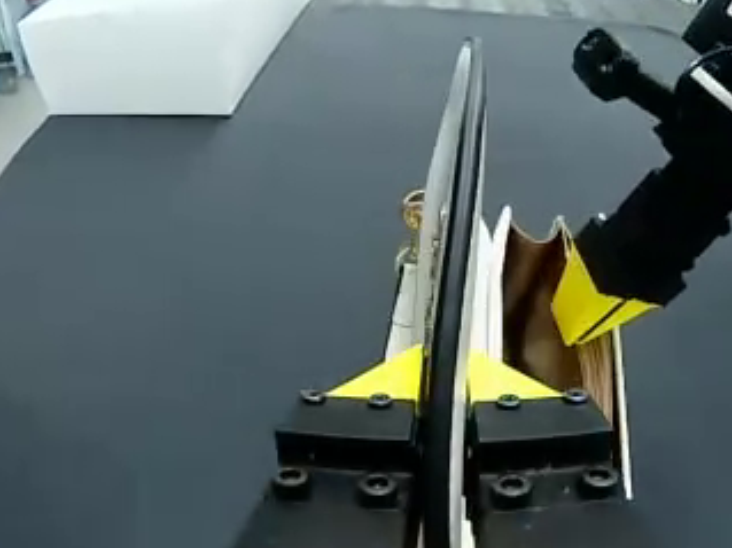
Q1. Point (723, 322) — depth?
A1. The depth is 32.5 cm.

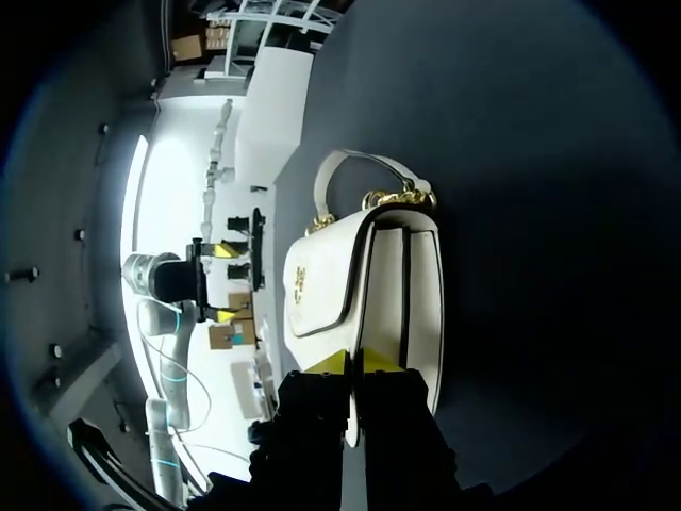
Q2. Point (233, 383) — depth?
A2. The depth is 256.8 cm.

